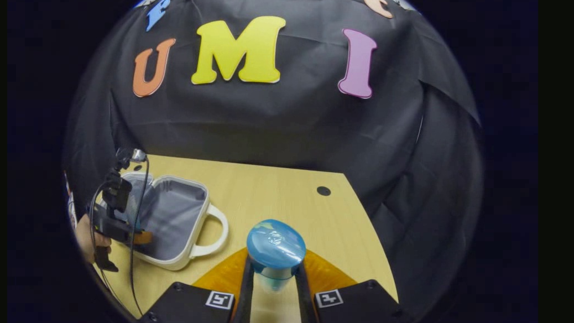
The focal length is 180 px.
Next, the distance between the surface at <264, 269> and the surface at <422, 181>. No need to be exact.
About 99cm, straight-line.
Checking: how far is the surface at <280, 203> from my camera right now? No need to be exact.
55cm.
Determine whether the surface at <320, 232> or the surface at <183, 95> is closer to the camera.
Pretty sure it's the surface at <320, 232>.
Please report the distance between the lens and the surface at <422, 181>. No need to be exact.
It's roughly 73cm from the lens.
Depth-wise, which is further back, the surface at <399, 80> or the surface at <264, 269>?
It's the surface at <399, 80>.
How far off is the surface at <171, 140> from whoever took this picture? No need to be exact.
I'd estimate 65cm.
